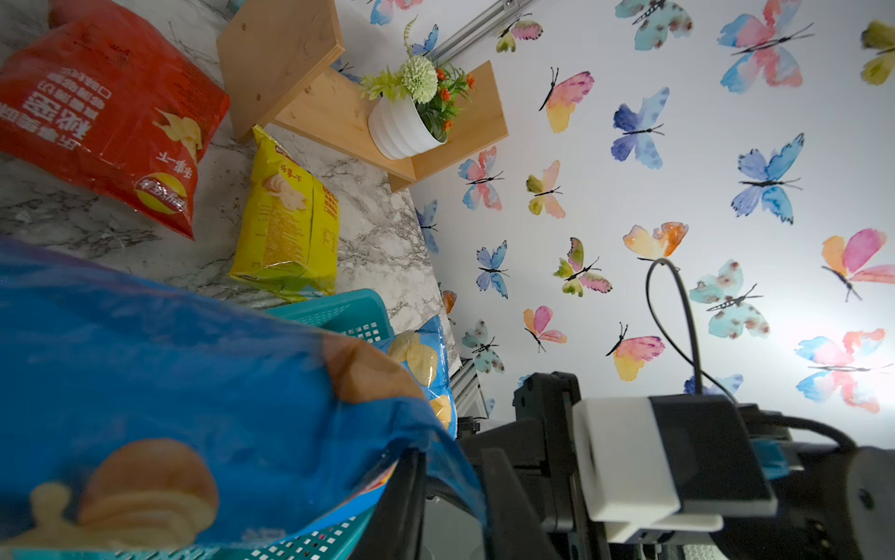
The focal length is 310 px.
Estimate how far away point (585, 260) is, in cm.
74.0
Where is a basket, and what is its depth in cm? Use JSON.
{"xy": [352, 313], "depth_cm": 46.2}
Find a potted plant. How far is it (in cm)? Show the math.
Location: (415, 111)
Edges: (381, 72), (450, 129)
Span in pixels = √((450 - 381)² + (129 - 72)²) = 89 px
Physical span ≈ 16.4 cm
Distance from the camera = focal length · physical span / span in pixels = 310 · 16.4 / 89 = 57.1 cm
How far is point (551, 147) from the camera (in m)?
0.731
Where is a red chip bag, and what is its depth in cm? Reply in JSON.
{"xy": [113, 111], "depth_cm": 28.0}
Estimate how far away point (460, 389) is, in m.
0.831
